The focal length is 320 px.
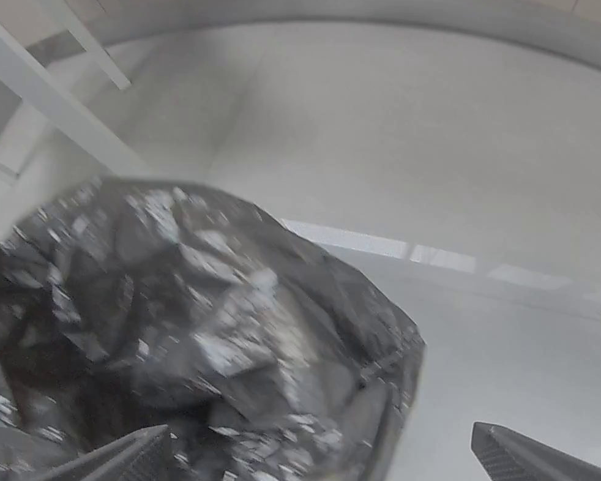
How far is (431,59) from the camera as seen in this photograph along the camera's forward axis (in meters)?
0.451

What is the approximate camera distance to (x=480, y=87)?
0.413 meters

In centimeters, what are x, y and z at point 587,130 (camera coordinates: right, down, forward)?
(42.0, -17.5, 35.5)

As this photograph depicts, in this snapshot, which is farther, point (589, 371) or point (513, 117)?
point (513, 117)

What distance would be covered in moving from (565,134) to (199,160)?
53.5cm

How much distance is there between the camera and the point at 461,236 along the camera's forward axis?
33.8 centimetres

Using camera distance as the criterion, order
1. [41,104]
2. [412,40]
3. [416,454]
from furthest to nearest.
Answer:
1. [412,40]
2. [416,454]
3. [41,104]

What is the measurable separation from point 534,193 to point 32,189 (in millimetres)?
870

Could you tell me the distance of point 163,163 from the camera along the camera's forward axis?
473mm

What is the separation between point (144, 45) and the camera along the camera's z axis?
641mm

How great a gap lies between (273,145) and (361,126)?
12.4cm

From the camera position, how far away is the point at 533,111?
382 millimetres

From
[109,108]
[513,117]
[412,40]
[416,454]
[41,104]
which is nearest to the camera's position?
[41,104]

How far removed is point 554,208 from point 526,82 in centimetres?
22.6

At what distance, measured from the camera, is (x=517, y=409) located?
0.256 meters

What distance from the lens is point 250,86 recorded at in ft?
1.635

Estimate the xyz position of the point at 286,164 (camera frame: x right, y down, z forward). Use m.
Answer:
(-0.019, -0.102, 0.422)

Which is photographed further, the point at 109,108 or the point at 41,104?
the point at 109,108

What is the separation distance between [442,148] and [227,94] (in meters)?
0.349

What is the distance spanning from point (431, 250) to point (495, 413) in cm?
18.9

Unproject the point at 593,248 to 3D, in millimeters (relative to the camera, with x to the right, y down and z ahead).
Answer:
(356, 1, 297)

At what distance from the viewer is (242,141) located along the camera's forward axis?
1.492 ft
